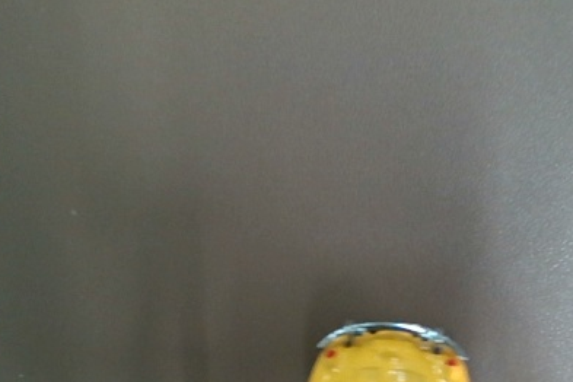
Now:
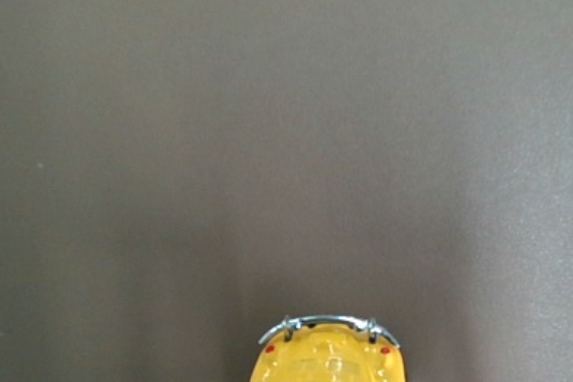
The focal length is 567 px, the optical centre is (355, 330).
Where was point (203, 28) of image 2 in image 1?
[251, 92]
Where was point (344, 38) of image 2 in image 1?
[395, 117]
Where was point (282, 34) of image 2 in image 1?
[331, 106]
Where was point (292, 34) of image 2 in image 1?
[341, 107]
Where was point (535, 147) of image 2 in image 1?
out of view
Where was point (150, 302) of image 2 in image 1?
[175, 360]
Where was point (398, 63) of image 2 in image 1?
[448, 148]
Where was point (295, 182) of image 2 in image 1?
[331, 257]
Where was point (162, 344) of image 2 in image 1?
out of view
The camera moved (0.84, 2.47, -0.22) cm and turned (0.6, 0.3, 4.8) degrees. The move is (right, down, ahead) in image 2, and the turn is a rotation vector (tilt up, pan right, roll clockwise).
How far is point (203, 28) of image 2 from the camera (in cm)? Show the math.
In image 1: (251, 92)
Lens distortion: small
Without the rotation = (251, 92) rotated by (-0.6, -0.3, -4.8) degrees = (229, 108)
Parallax in y = 108 − 28 = 80 px
Pixels from centre = 108 − 330 = -222 px
Depth = (focal length × move down − pixels from centre × move ahead) / parallax = (567 × 2.47 − (-222) × (-0.22)) / 80 = (1400.49 − 48.84) / 80 = 1351.65 / 80 = 16.9 cm
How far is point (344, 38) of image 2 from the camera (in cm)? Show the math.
In image 1: (395, 117)
Lens distortion: small
Without the rotation = (395, 117) rotated by (-0.6, -0.3, -4.8) degrees = (374, 121)
Parallax in y = 121 − 38 = 83 px
Pixels from centre = 121 − 330 = -209 px
Depth = (focal length × move down − pixels from centre × move ahead) / parallax = (567 × 2.47 − (-209) × (-0.22)) / 83 = (1400.49 − 45.98) / 83 = 1354.51 / 83 = 16.3 cm
